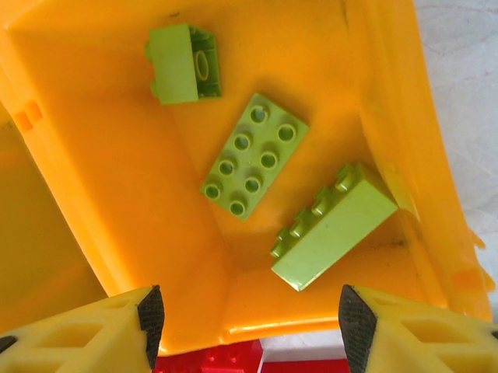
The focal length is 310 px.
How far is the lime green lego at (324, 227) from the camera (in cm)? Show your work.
Actual size ~ 6.6 cm
Opposite edges: (273, 271), (381, 179)
Size in the image = sqrt((381 - 273)**2 + (271 - 179)**2) = 142 px
Depth = focal length * actual size / size in the image = 310 * 6.6 / 142 = 14.4 cm
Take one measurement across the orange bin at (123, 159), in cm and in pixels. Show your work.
Actual size ~ 12.7 cm
Opposite edges: (46, 181), (440, 138)
Size in the image = sqrt((440 - 46)**2 + (181 - 138)**2) = 396 px
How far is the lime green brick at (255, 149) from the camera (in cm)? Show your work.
Actual size ~ 6.1 cm
Opposite edges: (220, 205), (282, 109)
Size in the image = sqrt((282 - 220)**2 + (205 - 109)**2) = 114 px
Depth = focal length * actual size / size in the image = 310 * 6.1 / 114 = 16.6 cm
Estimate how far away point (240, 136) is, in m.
0.151
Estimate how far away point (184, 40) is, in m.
0.127
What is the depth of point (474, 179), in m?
0.143
